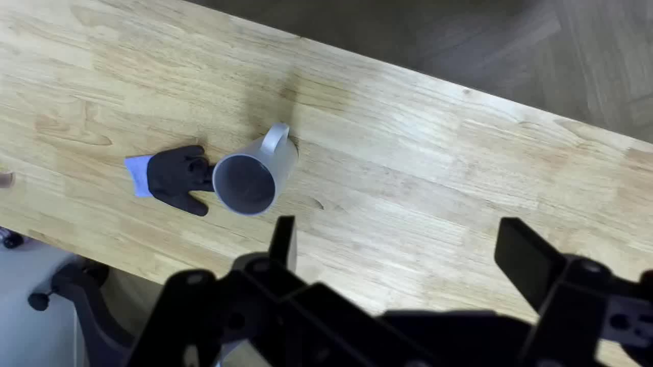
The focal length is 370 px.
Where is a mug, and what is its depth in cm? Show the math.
Pixel: (257, 174)
Endpoints: (220, 200), (297, 149)
Span in pixels = sqrt((297 - 220)^2 + (200 - 149)^2) = 92 px
Physical span ≈ 13.4 cm
Depth = focal length * physical span / span in pixels = 370 * 13.4 / 92 = 53.9 cm
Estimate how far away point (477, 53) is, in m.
1.098
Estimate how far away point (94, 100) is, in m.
0.602
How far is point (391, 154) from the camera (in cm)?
54.3
